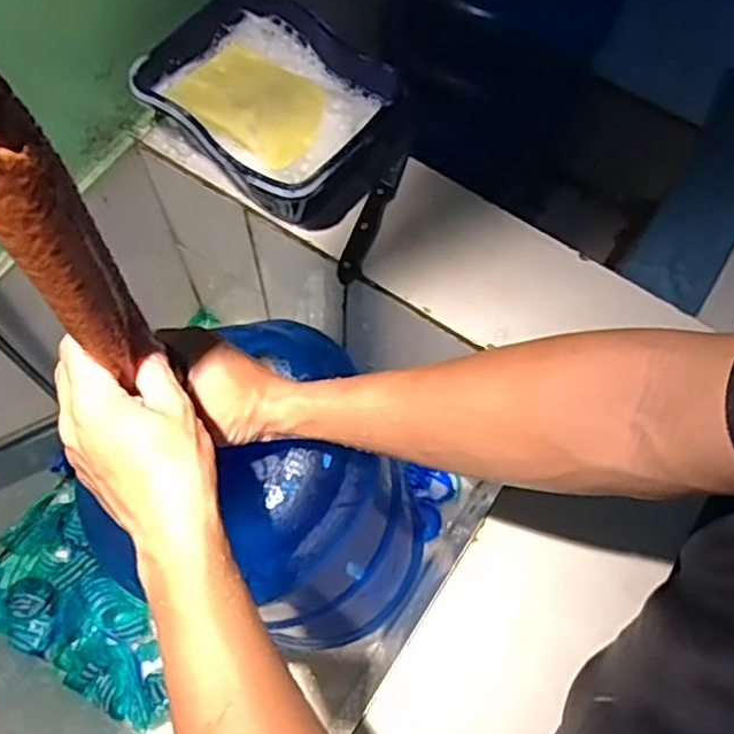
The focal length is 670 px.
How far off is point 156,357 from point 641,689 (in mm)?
316

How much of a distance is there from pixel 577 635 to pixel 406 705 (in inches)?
5.40

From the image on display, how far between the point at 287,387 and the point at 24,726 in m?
0.612

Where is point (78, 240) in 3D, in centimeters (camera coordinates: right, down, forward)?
(-12.8, -5.6, 29.9)

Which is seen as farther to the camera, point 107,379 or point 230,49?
point 230,49

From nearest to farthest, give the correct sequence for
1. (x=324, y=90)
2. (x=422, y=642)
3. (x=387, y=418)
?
(x=387, y=418)
(x=422, y=642)
(x=324, y=90)

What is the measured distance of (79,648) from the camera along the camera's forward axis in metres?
0.775

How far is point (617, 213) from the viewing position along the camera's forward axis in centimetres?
107.5

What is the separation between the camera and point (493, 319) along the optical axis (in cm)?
60.1

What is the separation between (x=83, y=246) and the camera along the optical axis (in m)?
0.302

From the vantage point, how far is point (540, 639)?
0.495 meters

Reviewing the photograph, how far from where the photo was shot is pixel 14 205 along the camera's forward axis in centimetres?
25.1

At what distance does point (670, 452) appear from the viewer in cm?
31.1

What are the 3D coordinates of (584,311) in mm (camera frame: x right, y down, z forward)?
(192, -48, 607)

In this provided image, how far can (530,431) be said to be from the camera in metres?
0.356

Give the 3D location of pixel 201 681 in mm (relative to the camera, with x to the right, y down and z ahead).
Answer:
(-73, 139, 286)

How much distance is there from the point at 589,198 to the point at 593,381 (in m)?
0.811

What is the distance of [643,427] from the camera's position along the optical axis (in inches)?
12.66

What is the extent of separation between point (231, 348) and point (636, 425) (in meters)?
0.263

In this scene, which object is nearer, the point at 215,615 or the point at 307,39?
the point at 215,615

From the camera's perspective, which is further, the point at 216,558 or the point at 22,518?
the point at 22,518

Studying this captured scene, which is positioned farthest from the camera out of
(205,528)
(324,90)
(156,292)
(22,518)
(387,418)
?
(156,292)

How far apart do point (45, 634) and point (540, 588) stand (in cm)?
60.1
